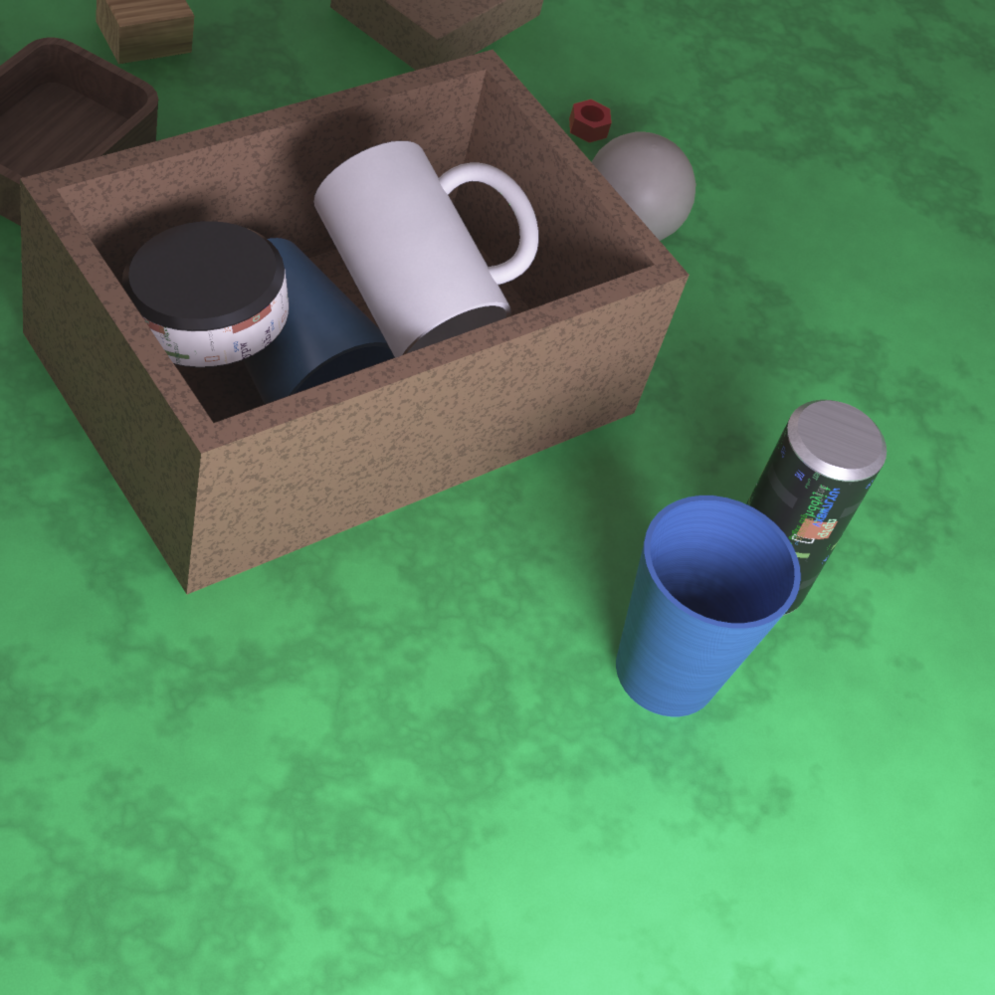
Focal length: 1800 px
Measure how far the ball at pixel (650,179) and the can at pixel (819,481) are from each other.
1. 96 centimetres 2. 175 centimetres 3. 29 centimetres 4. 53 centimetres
3.
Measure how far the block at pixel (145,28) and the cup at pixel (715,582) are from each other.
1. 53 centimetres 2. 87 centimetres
1.
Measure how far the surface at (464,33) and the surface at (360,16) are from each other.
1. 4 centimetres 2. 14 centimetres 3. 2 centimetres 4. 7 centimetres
4.
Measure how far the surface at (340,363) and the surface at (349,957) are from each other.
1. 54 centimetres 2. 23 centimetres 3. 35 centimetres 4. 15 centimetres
3.
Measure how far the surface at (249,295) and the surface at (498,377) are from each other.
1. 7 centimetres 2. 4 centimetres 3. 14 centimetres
3.
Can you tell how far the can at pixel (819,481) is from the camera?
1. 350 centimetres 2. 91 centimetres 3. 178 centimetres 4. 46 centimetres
2.
